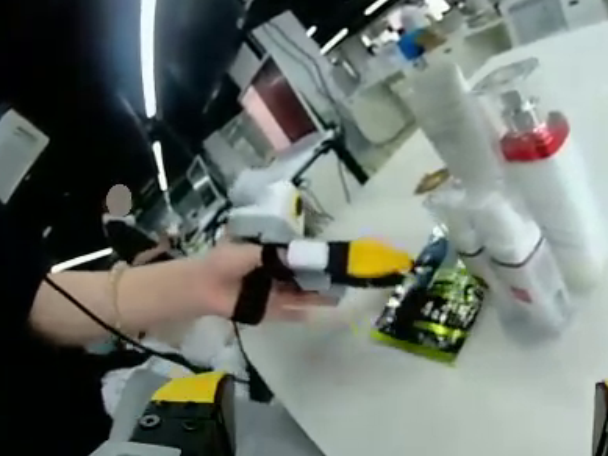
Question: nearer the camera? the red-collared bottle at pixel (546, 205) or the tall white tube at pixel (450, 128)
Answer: The red-collared bottle is the nearer one.

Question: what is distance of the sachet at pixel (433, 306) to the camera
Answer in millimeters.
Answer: 282 mm from the camera.

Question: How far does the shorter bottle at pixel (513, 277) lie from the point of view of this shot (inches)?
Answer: About 6.2 in.

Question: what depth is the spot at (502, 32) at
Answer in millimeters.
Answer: Somewhere near 1789 mm.

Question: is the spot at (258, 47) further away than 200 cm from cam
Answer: No.

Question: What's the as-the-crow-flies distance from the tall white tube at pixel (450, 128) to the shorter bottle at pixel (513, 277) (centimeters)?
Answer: Close to 10.0 cm.

